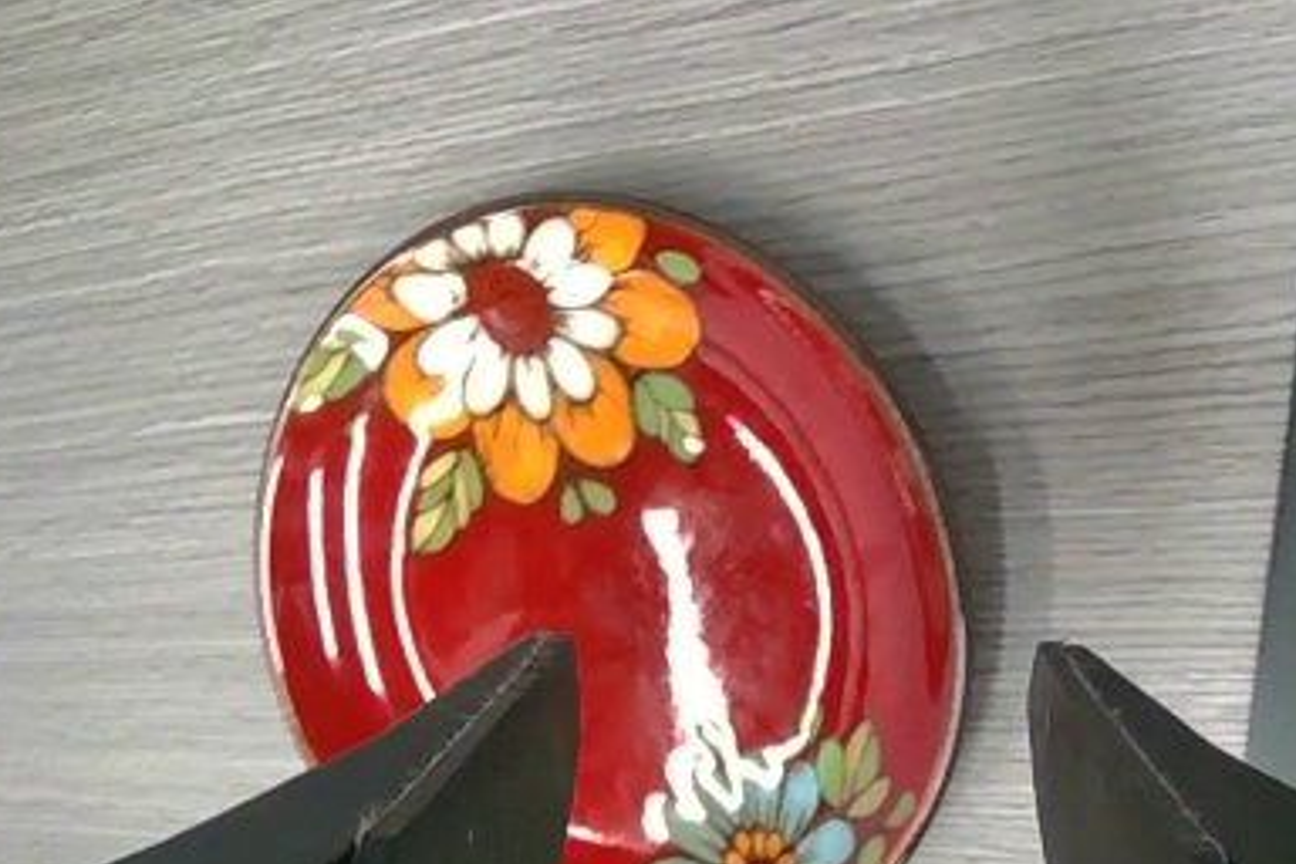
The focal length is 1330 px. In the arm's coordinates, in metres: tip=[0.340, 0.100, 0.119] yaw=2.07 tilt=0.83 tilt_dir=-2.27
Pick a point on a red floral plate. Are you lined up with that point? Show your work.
Red floral plate: pixel (572, 420)
Spot straight below the gripper: (1011, 544)
Offset right in the picture ≈ -0.086 m
Offset up in the picture ≈ 0.022 m
Picture right, in the arm's axes = (cos(yaw), sin(yaw)) = (cos(2.07), sin(2.07)) = (-0.479, 0.878)
Picture up, in the arm's axes = (-sin(yaw), cos(yaw)) = (-0.878, -0.479)
Move = offset right × picture right + offset up × picture up = -0.086 × (-0.479, 0.878) + 0.022 × (-0.878, -0.479) = (0.022, -0.086) m
New position = tip + move = (0.340, 0.100) + (0.022, -0.086) = (0.362, 0.014) m
Distance to move = √(0.022² + (-0.086)²) = 0.089 m
Lined up (within 0.02 m)? 0.089 ≥ 0.02, so no
